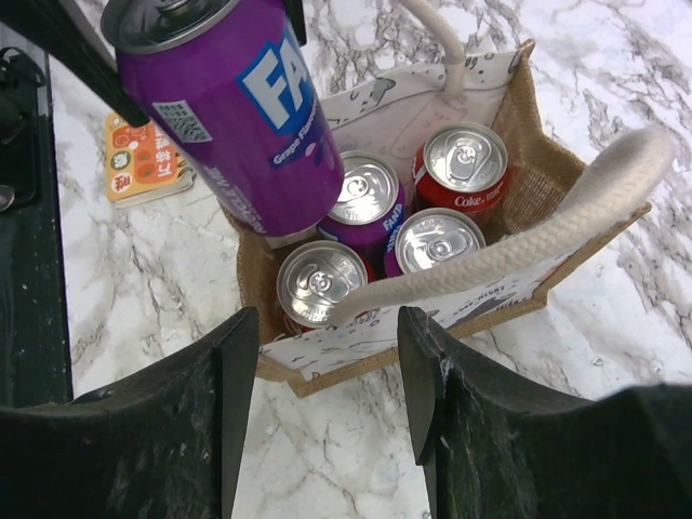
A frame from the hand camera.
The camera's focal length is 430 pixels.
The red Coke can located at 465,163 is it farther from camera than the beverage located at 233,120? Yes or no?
yes

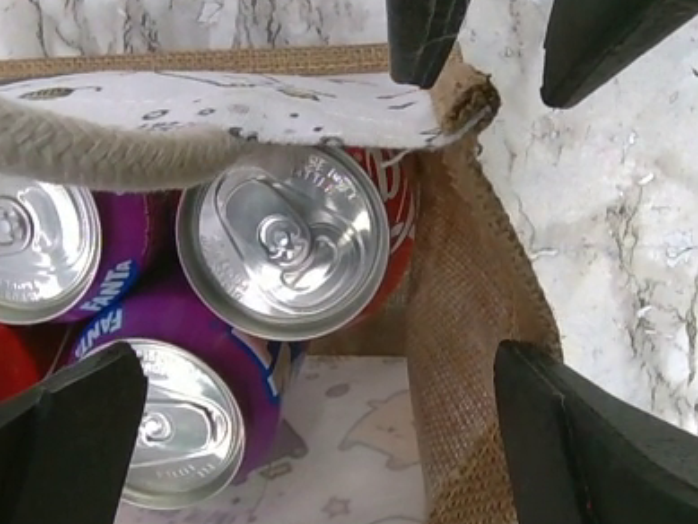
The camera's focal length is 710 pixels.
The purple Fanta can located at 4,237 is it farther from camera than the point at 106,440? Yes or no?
yes

